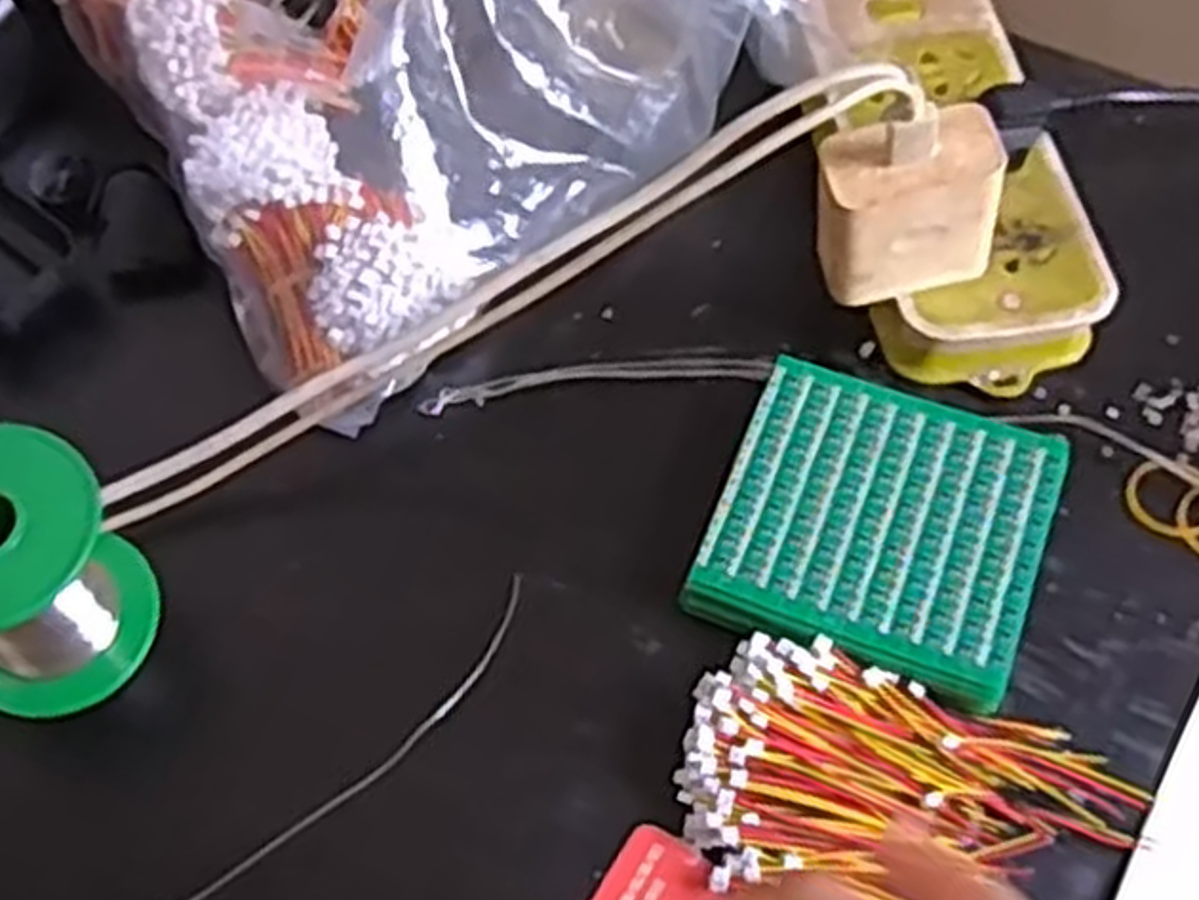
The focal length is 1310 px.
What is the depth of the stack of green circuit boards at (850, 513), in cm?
43.8
